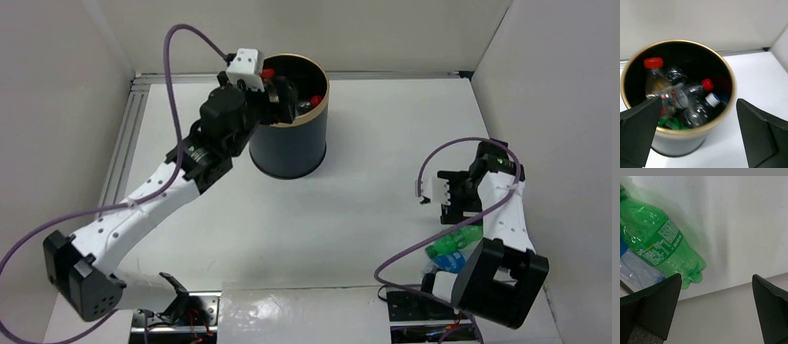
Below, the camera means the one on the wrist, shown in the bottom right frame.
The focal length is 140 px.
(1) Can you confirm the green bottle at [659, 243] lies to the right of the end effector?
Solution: No.
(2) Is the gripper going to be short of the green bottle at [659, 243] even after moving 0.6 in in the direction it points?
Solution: Yes.
